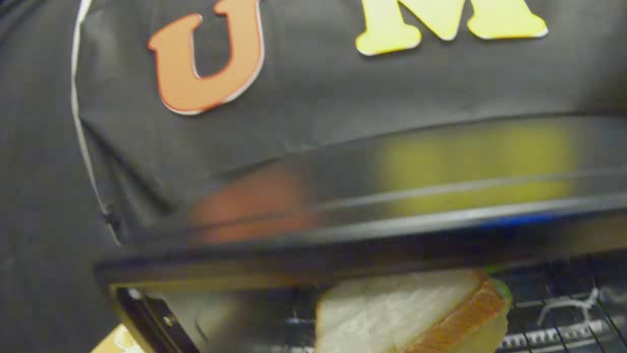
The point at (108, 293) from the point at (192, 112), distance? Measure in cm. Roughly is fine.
62
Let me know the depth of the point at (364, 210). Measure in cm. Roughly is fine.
9
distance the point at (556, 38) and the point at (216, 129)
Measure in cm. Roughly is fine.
67
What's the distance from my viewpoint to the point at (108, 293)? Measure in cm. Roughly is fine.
13
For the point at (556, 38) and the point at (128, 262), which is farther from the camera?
point at (556, 38)
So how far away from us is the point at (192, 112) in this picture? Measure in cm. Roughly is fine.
68
